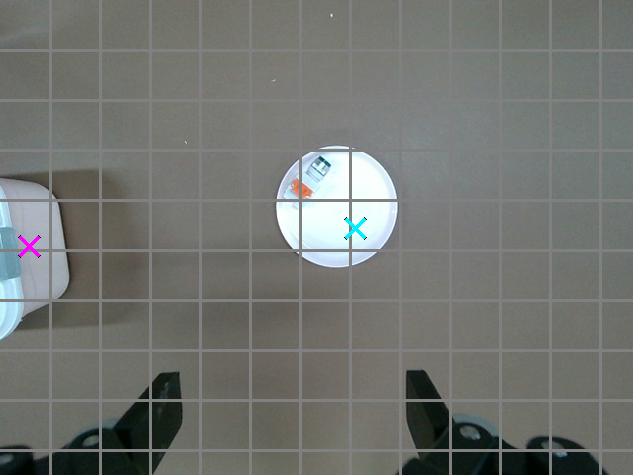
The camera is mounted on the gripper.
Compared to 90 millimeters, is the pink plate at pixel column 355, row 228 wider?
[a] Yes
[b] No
a
